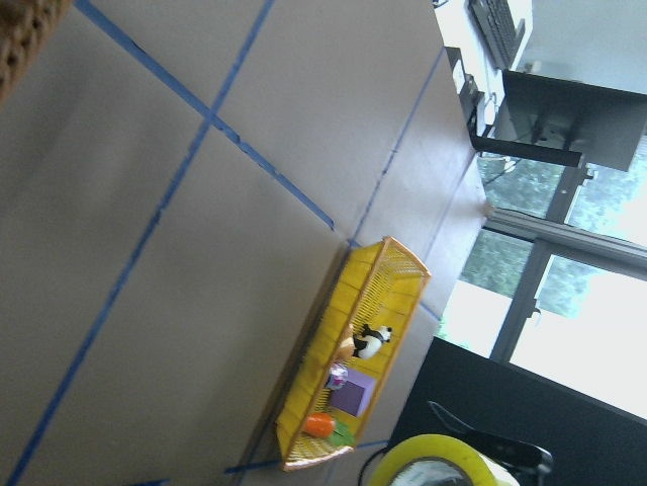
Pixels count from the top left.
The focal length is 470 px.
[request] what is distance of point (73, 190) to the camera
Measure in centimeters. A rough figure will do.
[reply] 37cm
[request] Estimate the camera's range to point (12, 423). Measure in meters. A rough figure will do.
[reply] 0.38m
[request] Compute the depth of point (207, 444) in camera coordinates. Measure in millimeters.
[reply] 625mm
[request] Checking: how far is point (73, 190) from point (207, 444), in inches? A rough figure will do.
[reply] 16in
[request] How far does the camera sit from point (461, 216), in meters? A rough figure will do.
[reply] 1.33m
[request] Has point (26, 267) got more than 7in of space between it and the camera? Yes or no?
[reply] Yes
